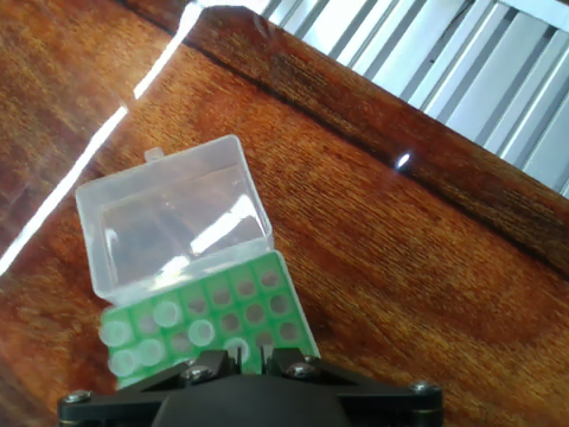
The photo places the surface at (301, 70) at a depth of 51.7cm.
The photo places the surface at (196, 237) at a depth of 46.3cm.
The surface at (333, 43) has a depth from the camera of 52.3cm.
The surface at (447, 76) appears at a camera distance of 51.7cm.
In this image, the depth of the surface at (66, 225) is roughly 48.8cm.
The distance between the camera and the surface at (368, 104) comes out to 51.0cm.
